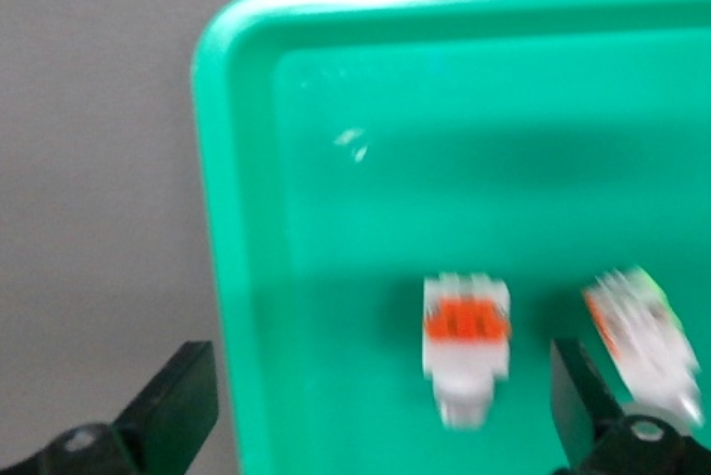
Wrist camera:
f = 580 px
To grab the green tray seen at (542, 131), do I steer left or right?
right

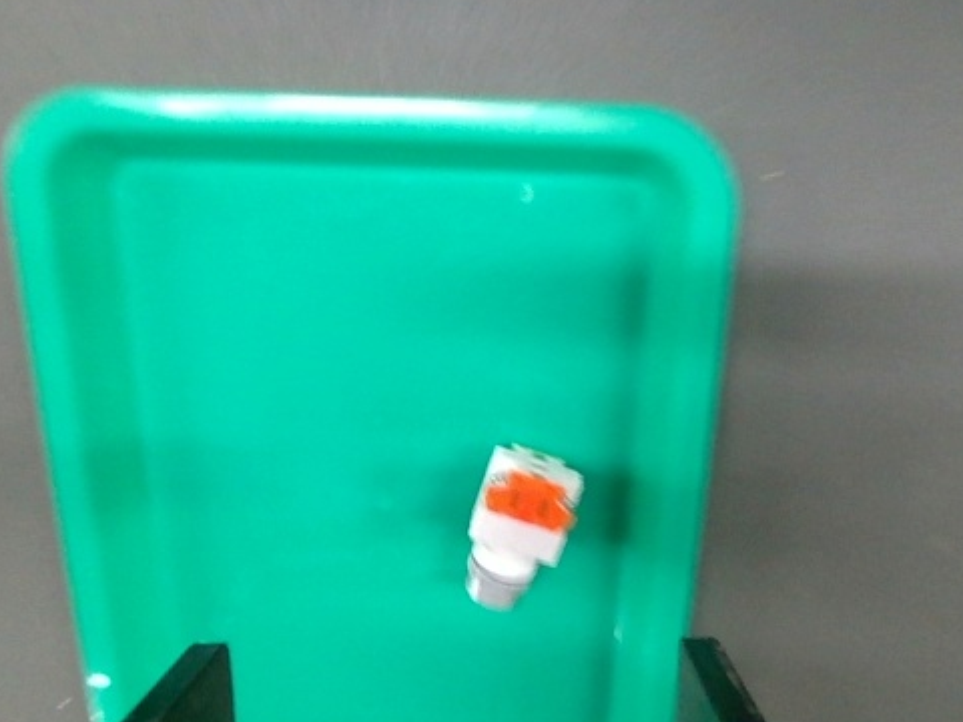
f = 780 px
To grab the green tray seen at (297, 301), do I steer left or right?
left

